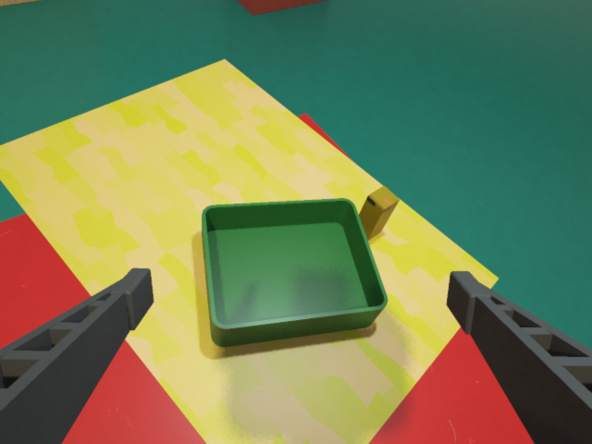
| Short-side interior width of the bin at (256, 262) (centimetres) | 12.5 |
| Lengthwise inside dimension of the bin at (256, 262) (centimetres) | 15.6 |
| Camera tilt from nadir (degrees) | 38 |
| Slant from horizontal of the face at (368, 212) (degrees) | 90 |
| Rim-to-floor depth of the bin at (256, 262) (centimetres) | 4.0 |
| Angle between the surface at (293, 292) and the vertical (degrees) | 90 |
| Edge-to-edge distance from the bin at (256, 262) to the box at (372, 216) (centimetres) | 0.8 |
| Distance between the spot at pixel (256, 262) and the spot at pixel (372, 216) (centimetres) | 13.3 |
